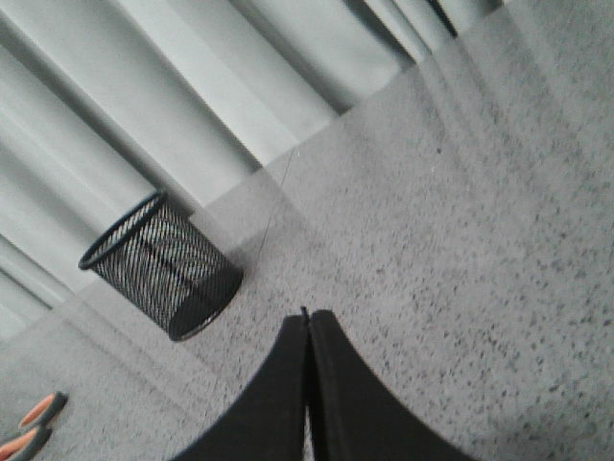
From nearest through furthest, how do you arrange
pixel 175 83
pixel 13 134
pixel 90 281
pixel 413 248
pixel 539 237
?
pixel 539 237 → pixel 413 248 → pixel 175 83 → pixel 13 134 → pixel 90 281

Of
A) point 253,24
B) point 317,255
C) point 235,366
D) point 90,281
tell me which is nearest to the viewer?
point 235,366

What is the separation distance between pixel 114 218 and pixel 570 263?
2.284ft

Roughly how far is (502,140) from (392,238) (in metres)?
0.094

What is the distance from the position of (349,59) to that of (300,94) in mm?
77

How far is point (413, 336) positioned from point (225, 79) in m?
0.468

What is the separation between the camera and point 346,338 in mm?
97

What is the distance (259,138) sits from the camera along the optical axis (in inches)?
25.29

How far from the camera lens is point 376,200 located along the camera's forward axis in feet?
1.153

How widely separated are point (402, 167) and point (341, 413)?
0.311 meters

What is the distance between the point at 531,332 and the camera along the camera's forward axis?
0.181 m

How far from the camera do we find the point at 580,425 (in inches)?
5.71

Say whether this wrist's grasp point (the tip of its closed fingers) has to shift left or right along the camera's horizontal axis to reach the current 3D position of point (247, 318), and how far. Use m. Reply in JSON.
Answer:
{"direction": "left", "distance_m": 0.047}

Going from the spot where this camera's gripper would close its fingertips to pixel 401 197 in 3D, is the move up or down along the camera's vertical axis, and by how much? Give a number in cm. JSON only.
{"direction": "up", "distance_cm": 4.8}

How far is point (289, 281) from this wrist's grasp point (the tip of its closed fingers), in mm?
226

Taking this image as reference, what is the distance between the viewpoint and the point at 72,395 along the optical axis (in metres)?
0.450

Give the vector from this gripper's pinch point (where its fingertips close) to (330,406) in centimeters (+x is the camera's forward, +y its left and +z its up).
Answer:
(-4.4, -0.2, 0.3)

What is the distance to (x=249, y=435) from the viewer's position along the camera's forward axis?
0.216 ft

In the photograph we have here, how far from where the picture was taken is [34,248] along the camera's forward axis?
777 millimetres

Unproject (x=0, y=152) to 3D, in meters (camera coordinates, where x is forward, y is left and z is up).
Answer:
(0.723, 0.473, 0.104)

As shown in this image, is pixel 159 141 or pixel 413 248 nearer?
pixel 413 248

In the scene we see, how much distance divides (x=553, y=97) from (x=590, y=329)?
0.186m

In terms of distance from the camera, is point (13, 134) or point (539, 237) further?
point (13, 134)

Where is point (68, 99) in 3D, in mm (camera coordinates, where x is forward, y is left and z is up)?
(664, 339, 169)

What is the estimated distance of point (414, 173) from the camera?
1.132 feet

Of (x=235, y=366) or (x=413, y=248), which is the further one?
(x=235, y=366)

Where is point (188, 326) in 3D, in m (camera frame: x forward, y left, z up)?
(0.374, 0.097, -0.084)
